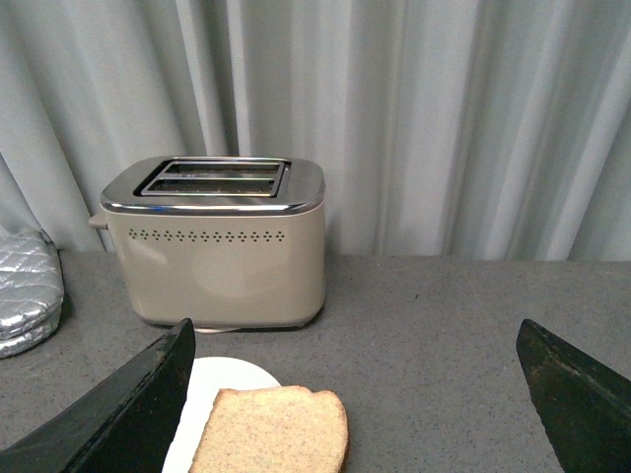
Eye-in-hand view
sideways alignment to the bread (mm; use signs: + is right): -35
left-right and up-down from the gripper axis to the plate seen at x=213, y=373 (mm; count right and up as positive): -122, -274
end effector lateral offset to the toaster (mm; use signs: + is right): -113
